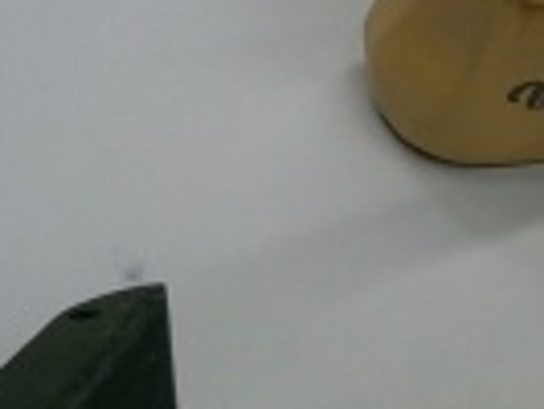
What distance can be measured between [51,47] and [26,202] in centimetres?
6.6

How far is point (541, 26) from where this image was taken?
0.23 m

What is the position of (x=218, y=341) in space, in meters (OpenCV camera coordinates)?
(-0.012, 0.033, 0.214)

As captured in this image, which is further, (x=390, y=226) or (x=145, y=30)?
(x=145, y=30)

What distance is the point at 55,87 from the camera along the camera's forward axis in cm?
27.1

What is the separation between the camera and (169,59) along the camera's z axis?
0.29 m

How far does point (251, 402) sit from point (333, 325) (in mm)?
31

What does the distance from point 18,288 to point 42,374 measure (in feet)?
0.47

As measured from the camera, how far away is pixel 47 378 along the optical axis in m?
0.08

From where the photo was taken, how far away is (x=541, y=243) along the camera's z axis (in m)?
0.25

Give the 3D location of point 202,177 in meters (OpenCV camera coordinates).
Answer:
(-0.018, -0.007, 0.253)

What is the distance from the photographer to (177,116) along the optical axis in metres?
0.27

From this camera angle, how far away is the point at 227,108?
27.6cm

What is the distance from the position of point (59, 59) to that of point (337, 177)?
0.09 metres

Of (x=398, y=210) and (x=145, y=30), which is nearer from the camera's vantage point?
(x=398, y=210)

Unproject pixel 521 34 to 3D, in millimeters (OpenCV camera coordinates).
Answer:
(67, -46, 234)

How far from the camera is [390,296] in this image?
23.1 cm

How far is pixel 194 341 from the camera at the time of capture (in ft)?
0.70

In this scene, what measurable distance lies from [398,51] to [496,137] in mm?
38

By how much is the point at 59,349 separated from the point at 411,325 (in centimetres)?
15.3
